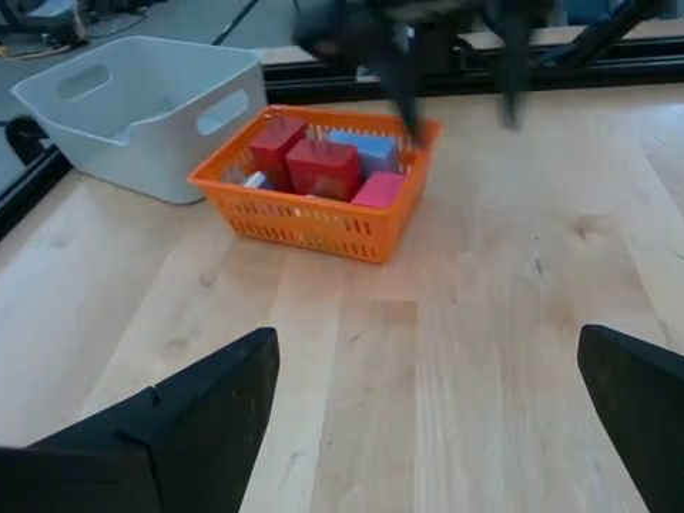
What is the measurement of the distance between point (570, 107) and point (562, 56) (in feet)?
0.19

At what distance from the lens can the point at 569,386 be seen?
22.9cm

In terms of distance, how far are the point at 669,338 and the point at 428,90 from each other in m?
0.34

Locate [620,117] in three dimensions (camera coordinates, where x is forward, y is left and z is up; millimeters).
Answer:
(402, -256, 128)

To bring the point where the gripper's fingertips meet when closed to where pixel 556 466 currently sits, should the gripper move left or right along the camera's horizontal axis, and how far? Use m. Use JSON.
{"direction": "right", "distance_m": 0.079}

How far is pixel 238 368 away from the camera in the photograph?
3.38 inches

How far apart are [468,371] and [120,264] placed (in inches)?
10.55

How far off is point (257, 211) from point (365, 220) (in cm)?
8.0

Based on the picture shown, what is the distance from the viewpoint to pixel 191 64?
0.48 m

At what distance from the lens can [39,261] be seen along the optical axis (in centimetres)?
38.0

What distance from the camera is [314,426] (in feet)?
0.79

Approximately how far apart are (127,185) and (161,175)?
66 mm

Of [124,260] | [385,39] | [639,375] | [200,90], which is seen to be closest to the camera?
[639,375]

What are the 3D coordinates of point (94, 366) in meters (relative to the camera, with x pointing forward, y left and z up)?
(0.293, 0.150, -0.067)

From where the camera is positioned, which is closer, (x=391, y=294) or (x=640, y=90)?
(x=391, y=294)

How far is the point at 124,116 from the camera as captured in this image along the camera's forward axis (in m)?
0.52

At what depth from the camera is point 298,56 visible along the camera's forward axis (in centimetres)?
58.5

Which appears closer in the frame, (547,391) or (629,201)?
(547,391)

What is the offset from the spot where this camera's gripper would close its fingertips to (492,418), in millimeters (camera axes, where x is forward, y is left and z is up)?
(117, -56, -61)

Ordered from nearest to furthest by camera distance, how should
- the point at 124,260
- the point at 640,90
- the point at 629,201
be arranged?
the point at 629,201, the point at 124,260, the point at 640,90

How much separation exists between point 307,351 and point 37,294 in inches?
8.45

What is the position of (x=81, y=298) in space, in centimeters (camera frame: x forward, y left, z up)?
(34.1, 18.2, -3.0)

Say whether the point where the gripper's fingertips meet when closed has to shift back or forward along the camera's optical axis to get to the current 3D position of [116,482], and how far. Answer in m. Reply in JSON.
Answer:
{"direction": "back", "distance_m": 0.052}

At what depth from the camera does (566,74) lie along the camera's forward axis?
0.44 metres

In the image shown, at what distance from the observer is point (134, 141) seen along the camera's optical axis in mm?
366

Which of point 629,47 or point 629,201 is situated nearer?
point 629,201

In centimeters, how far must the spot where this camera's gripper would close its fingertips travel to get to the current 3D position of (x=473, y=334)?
16.7
